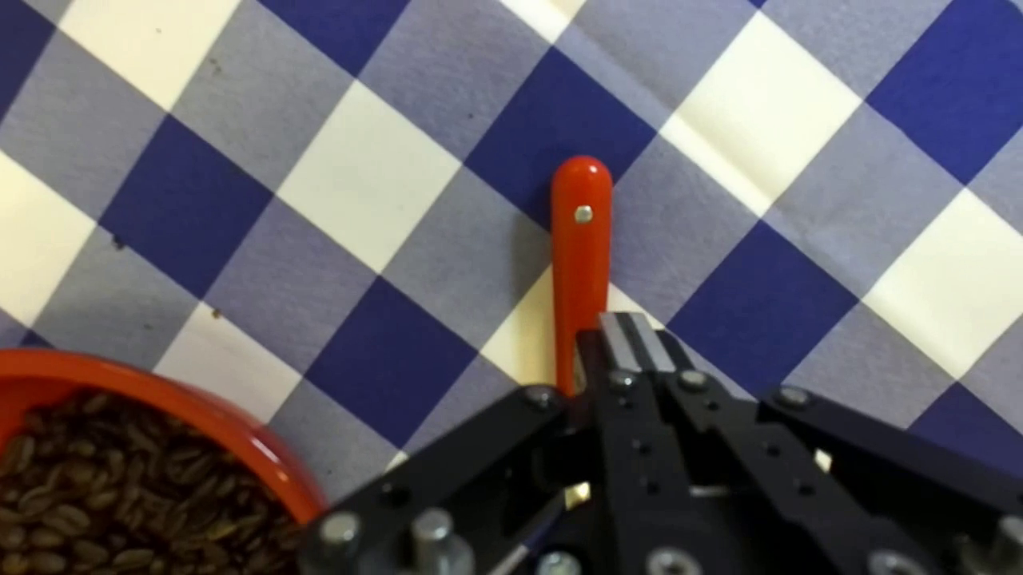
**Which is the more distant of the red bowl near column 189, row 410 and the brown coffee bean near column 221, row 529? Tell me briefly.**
I'd go with the brown coffee bean.

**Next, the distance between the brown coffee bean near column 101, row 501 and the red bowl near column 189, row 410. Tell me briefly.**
I'd say 3 inches.

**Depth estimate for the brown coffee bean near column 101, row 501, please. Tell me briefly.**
Somewhere near 7 inches.

